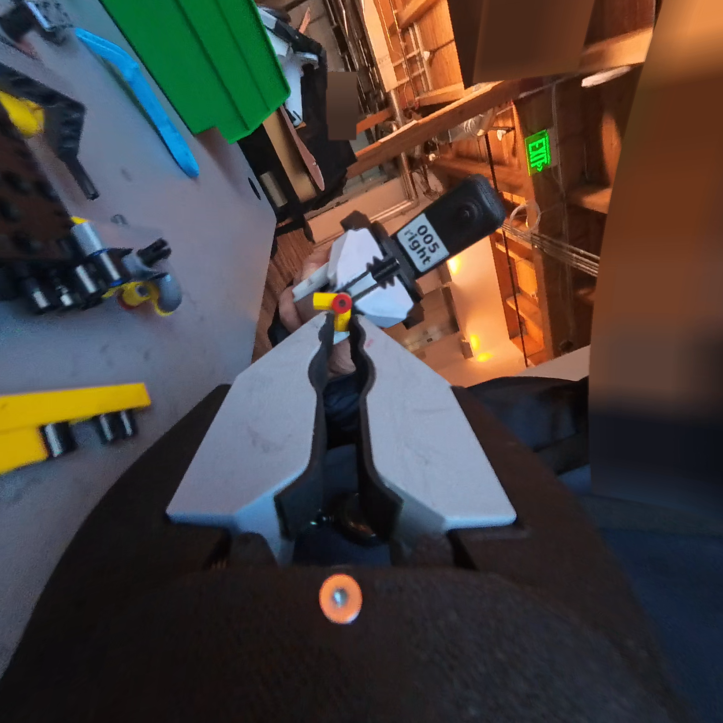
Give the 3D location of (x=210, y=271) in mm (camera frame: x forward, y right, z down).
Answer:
(236, -105, -62)

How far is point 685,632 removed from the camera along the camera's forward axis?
0.616ft

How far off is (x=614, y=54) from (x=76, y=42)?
3735 mm

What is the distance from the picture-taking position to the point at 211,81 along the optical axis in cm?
29.4

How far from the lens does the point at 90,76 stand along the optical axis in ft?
0.609

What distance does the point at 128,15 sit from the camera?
24.8cm

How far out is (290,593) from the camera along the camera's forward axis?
0.051m

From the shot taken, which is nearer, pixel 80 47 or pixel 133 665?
pixel 133 665

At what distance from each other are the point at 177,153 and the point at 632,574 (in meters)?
0.399

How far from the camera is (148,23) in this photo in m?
0.255

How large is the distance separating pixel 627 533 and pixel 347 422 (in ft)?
0.740

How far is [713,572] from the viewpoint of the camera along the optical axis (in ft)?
0.689

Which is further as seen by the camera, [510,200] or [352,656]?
[510,200]

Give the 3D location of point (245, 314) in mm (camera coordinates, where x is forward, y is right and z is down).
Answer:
(267, -91, -36)

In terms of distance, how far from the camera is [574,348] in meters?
4.773

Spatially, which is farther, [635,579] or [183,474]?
[635,579]

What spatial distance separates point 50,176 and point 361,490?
0.524ft
